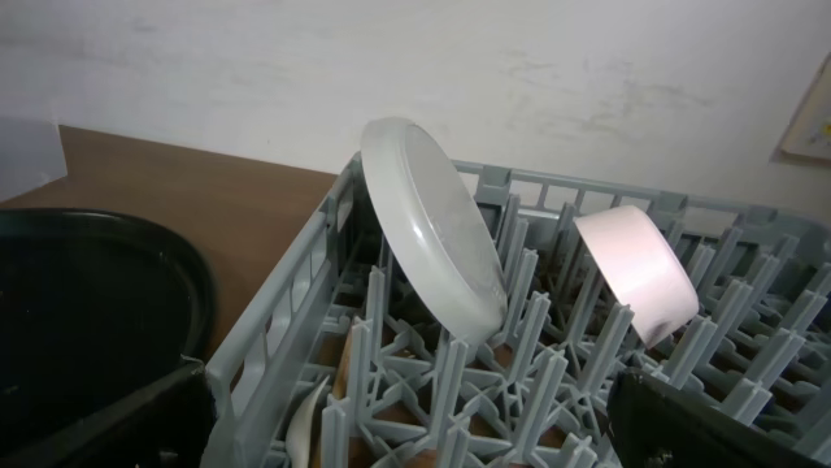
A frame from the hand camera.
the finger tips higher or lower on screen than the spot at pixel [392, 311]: lower
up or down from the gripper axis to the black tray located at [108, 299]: down
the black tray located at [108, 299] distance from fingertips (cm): 36
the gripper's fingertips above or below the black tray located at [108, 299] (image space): below
